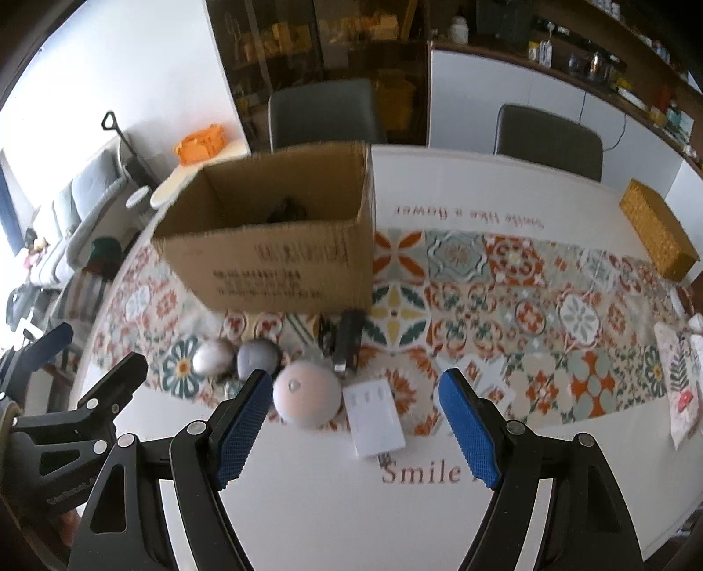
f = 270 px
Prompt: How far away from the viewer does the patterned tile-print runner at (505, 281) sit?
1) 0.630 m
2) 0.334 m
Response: 2

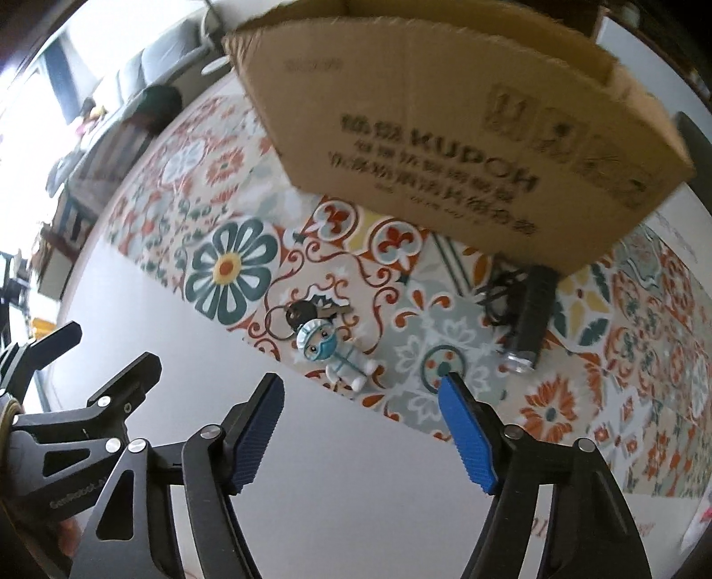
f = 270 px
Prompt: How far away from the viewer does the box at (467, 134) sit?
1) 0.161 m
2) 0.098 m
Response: 2

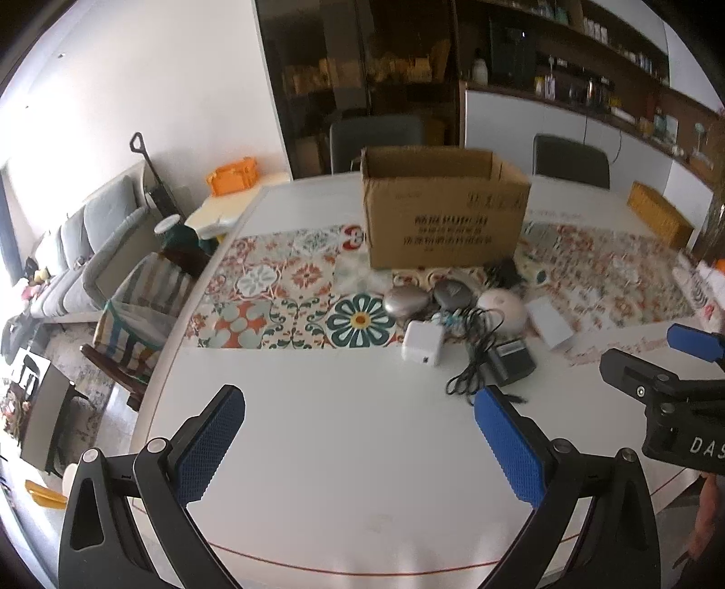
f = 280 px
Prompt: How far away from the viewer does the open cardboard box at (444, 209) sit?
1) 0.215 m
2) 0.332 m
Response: 2

